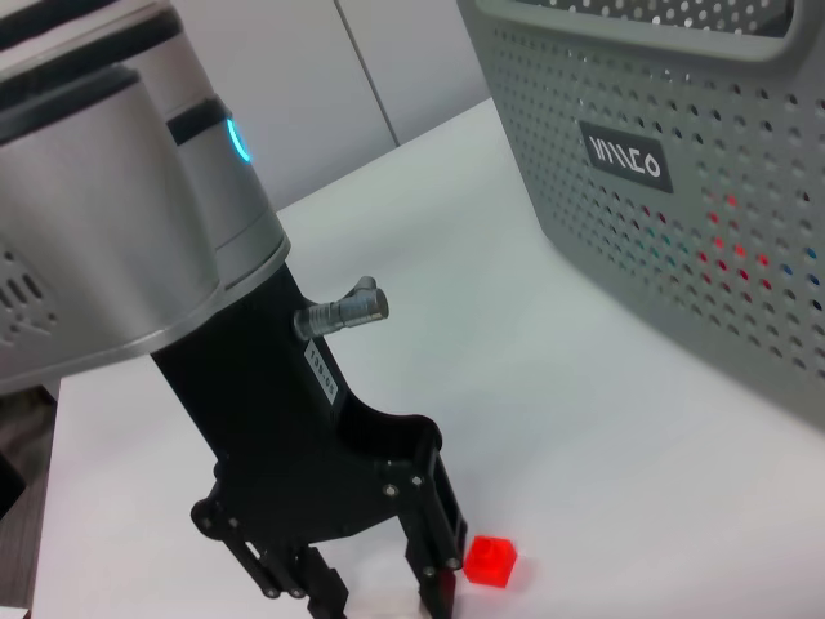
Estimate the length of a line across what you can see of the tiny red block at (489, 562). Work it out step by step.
True size ≈ 1.7 cm
Opposite edges: (483, 584), (497, 538)
Size in the image = √((497 − 483)² + (584 − 538)²) = 48 px
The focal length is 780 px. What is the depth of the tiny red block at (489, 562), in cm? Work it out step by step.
Distance from the camera = focal length × true size / size in the image = 780 × 1.7 / 48 = 27.6 cm
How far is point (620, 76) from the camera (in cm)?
27.1
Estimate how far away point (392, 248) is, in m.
0.543
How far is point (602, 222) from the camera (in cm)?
35.2
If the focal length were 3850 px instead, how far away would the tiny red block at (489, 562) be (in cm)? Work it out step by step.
Distance from the camera = focal length × true size / size in the image = 3850 × 1.7 / 48 = 136.4 cm
